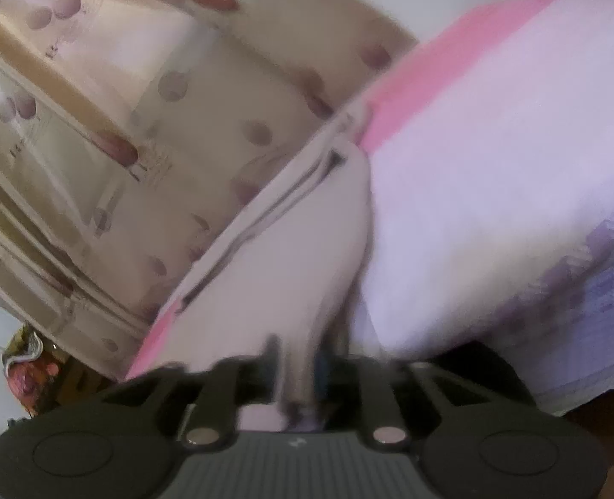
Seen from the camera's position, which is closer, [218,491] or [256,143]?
[218,491]

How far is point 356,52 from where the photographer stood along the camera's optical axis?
1.831ft

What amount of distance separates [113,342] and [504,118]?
1.389 meters

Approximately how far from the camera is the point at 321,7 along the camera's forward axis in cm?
50.7

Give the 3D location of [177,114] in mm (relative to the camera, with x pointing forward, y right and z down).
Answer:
(647, -298, -319)

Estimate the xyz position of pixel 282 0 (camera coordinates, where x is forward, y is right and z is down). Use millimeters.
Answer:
(496, -44, -510)

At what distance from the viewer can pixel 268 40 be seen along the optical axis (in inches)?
20.90

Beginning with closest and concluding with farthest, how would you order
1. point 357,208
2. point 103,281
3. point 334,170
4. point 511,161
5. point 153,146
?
point 511,161 < point 357,208 < point 334,170 < point 153,146 < point 103,281

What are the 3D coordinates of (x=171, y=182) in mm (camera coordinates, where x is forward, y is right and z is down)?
(731, -336, -170)

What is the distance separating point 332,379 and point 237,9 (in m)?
0.683

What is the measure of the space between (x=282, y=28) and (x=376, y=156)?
0.434 m

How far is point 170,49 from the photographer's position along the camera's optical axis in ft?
1.836

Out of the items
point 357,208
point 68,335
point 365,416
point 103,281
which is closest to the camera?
point 365,416

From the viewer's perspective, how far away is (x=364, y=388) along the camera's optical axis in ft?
0.239

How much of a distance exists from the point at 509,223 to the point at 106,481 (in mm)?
161

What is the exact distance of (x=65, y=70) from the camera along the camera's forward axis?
54.2 cm

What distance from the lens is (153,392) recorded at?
0.066m

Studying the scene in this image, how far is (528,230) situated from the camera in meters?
0.110

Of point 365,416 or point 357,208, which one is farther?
point 357,208

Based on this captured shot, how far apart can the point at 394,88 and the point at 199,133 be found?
459 mm

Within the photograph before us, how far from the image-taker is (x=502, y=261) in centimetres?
11.4

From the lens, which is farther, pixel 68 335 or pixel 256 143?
pixel 68 335

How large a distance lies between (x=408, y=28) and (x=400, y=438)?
72.0 cm
